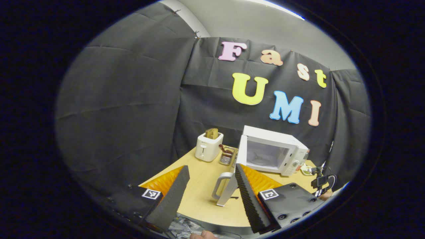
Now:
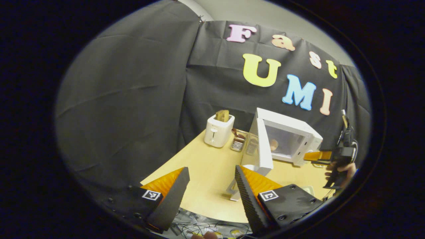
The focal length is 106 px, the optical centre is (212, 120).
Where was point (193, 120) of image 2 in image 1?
[185, 137]
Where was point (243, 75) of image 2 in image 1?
[232, 95]
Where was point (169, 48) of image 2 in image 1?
[165, 68]
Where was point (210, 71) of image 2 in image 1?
[202, 91]
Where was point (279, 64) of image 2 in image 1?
[267, 81]
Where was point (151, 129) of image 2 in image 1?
[146, 143]
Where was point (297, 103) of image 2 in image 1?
[284, 118]
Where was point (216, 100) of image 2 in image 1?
[207, 119]
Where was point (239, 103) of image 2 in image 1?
[228, 121]
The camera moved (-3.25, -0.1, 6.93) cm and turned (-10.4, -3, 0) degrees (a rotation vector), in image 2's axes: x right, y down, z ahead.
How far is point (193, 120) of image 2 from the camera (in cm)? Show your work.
Match in image 1: (185, 137)
Lens distortion: small
Corrected for the turn = (185, 137) rotated by (10.4, 3, 0) degrees = (191, 118)
Shift in x = 191 - 193 = -2 px, too small to triangulate
Depth ~ 103.4 cm
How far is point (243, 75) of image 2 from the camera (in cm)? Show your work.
Match in image 1: (232, 95)
Lens distortion: too large to triangulate
Depth ~ 80.9 cm
